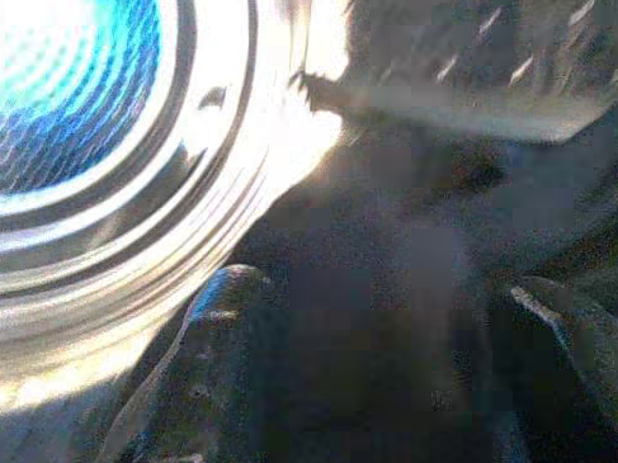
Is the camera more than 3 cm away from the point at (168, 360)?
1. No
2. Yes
2
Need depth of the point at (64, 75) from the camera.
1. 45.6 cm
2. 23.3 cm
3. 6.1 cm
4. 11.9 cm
1
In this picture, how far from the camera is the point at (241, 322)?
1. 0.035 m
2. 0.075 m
2
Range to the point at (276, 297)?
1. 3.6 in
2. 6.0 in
1
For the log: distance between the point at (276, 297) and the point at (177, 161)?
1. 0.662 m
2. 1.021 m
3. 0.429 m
3
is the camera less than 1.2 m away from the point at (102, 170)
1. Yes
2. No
1
